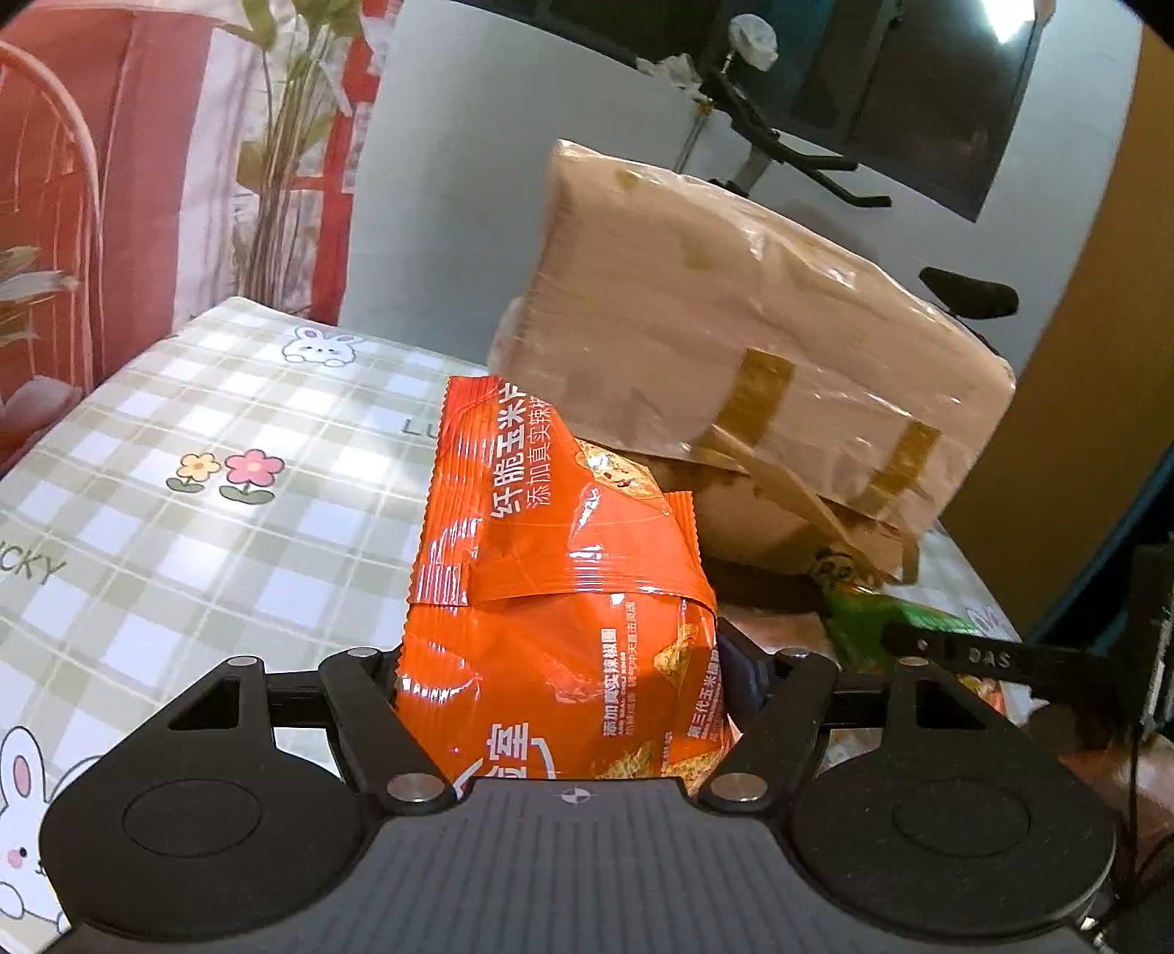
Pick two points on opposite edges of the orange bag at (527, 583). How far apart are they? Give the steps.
True size ≈ 6.7 cm
Endpoints: (411, 584), (706, 582)
Size in pixels = √((706 - 411)² + (584 - 582)²) = 295 px
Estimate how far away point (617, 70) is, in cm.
114.4
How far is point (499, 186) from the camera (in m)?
1.17
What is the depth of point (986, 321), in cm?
104.2
